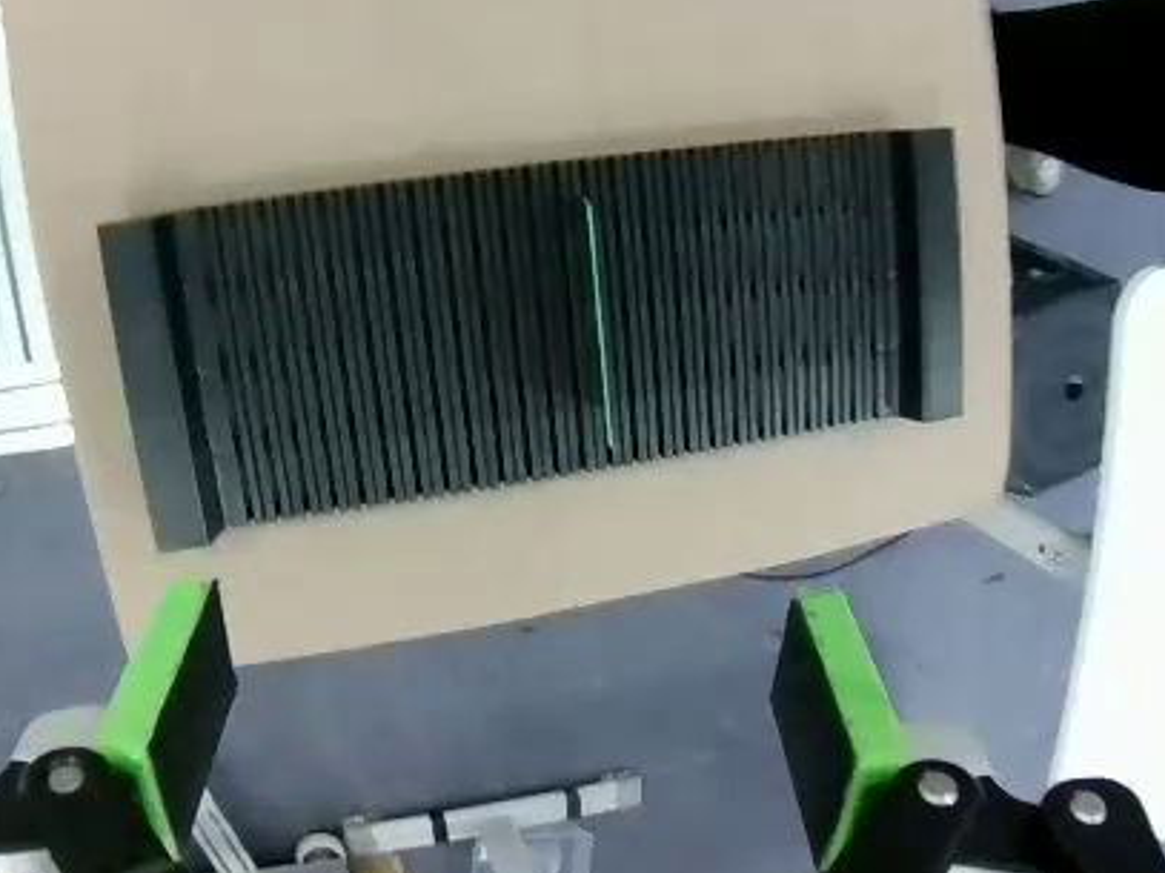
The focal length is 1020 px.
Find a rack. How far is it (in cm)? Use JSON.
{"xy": [530, 339], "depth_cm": 56.3}
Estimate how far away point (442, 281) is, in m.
0.55
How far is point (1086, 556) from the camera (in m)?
0.81
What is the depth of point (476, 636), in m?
1.60
